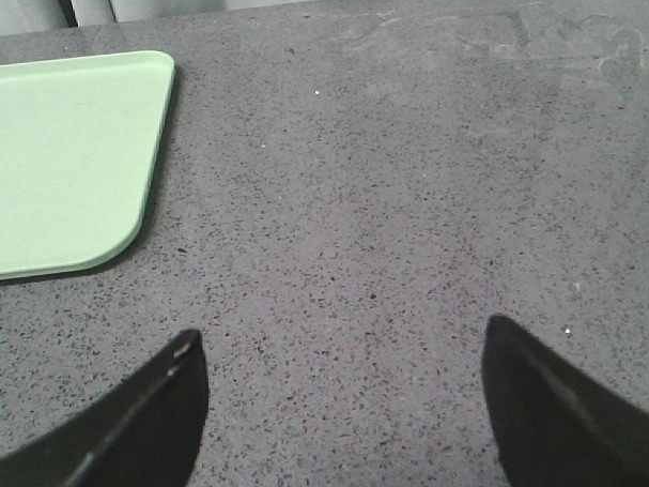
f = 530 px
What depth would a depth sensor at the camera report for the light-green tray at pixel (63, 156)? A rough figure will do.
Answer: ~40cm.
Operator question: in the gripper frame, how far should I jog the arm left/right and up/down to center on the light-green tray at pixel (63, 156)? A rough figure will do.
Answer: Left: 22cm, down: 3cm.
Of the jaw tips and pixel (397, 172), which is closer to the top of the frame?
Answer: Pixel (397, 172).
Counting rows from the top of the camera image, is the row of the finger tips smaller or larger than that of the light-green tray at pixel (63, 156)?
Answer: Larger.
